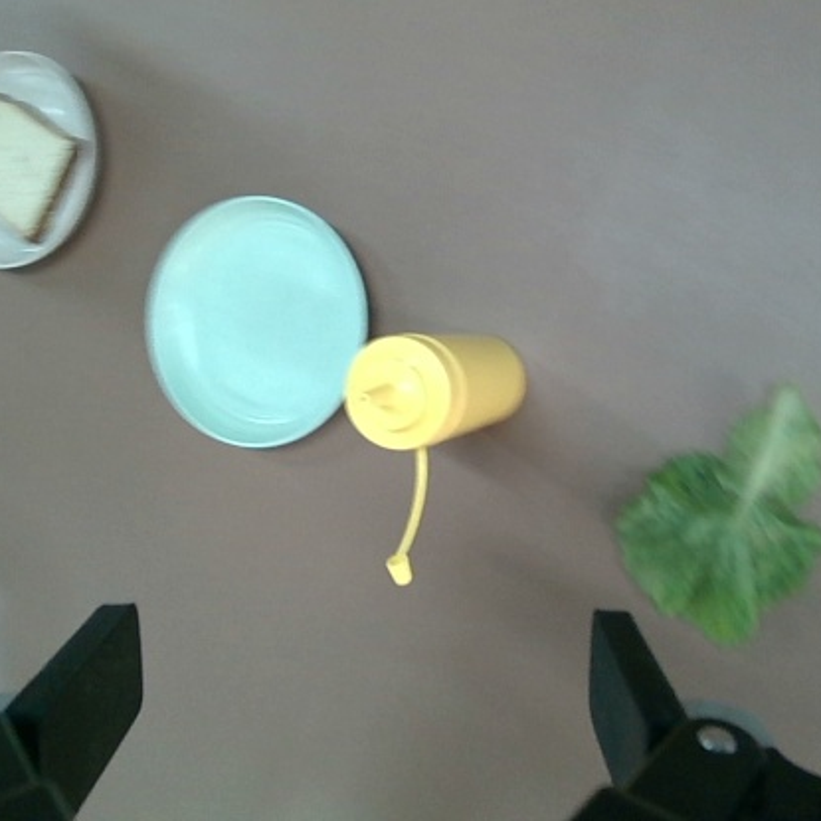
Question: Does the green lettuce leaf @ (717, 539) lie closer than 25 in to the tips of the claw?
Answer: yep

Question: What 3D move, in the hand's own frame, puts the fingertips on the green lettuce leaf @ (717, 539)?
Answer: right 8.0 in, down 3.9 in, forward 12.4 in

